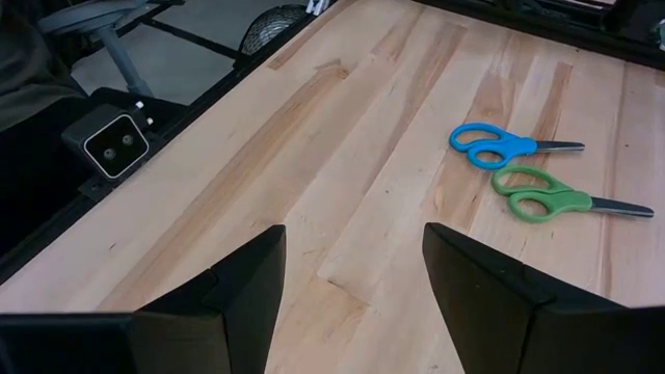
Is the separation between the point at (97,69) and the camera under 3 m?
yes

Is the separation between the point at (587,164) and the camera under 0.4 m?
yes

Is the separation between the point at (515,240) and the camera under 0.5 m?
yes

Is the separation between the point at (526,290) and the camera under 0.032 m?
no

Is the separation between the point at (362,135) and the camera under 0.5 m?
yes

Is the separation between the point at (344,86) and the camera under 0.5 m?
yes

